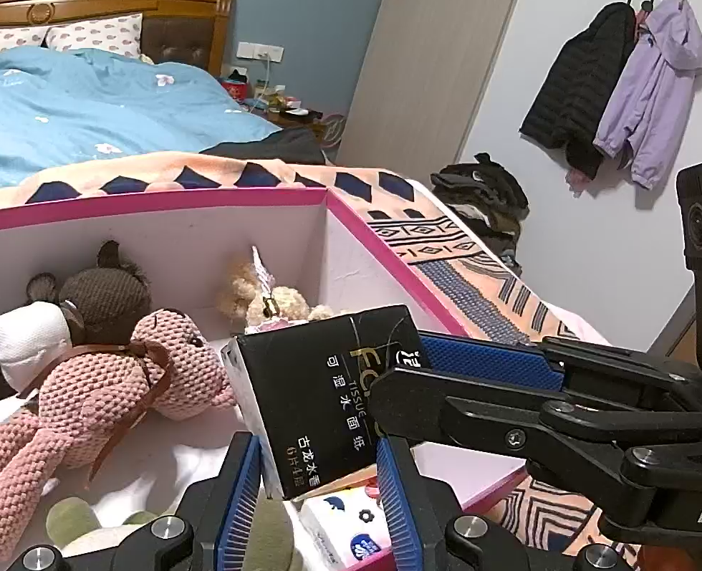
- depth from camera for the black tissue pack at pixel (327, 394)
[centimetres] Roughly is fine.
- From where the picture was taken, the black tissue pack at pixel (327, 394) is about 12 centimeters away.
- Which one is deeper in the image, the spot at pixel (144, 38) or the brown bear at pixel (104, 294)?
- Of the brown bear at pixel (104, 294) and the spot at pixel (144, 38), the more distant from the viewpoint is the spot at pixel (144, 38).
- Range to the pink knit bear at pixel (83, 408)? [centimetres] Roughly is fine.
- The pink knit bear at pixel (83, 408) is at a depth of 17 centimeters.
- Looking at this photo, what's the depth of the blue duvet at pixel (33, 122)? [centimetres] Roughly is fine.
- The blue duvet at pixel (33, 122) has a depth from the camera of 86 centimeters.
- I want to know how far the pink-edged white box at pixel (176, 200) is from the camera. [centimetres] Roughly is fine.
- In camera coordinates, the pink-edged white box at pixel (176, 200) has a depth of 27 centimeters.
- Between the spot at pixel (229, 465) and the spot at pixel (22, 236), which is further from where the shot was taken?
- Of the spot at pixel (22, 236) and the spot at pixel (229, 465), the more remote from the camera is the spot at pixel (22, 236).
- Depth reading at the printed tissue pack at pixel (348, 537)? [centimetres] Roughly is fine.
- The printed tissue pack at pixel (348, 537) lies at roughly 20 centimeters from the camera.
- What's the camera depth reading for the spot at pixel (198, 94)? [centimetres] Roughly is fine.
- Relative to the camera, the spot at pixel (198, 94) sits at a depth of 134 centimeters.
